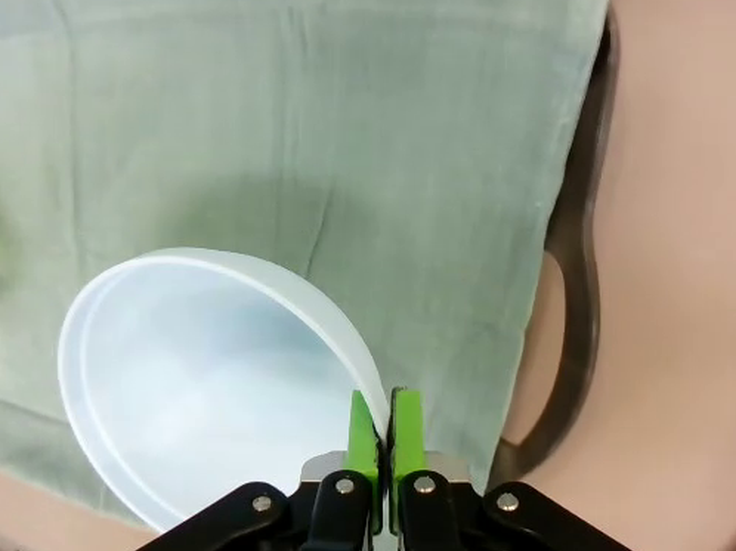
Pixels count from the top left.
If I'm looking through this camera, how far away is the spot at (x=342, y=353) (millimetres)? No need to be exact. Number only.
137
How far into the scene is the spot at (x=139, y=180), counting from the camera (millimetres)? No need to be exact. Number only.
209
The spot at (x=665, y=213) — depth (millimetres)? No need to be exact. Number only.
186
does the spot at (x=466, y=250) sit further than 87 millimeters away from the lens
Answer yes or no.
Yes.
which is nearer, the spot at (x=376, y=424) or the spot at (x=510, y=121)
spot at (x=376, y=424)
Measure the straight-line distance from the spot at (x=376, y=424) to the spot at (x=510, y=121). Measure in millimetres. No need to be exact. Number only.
107
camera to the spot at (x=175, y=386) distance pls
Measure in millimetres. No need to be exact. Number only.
180
